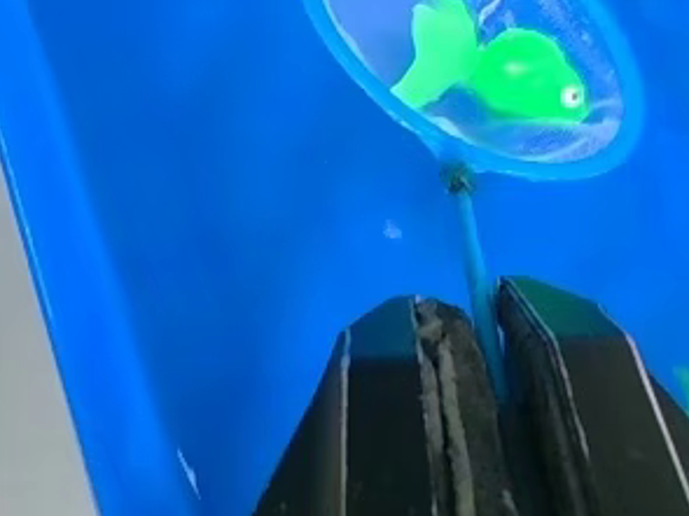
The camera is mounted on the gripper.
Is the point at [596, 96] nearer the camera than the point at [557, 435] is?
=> no
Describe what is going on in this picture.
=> A dark gripper is holding the thin handle of a small blue net. A bright green toy fish lies in the net, above a smooth blue surface with a raised edge on the left.
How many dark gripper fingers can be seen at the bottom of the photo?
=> Two gripper fingers can be seen.
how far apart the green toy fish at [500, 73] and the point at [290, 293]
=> around 2.3 inches
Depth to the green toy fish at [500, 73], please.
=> around 6.9 inches
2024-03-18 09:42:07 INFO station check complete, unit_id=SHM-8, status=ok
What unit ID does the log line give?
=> The unit ID is SHM-8.
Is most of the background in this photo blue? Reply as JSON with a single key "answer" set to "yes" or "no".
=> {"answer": "yes"}
